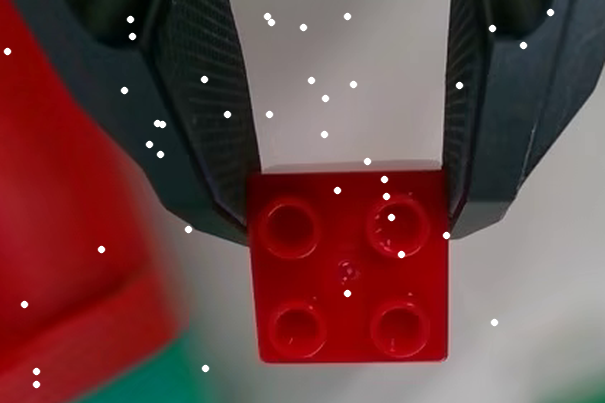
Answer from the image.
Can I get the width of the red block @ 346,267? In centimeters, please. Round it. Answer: Approximately 3 cm.
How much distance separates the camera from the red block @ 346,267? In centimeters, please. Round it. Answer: Approximately 9 cm.
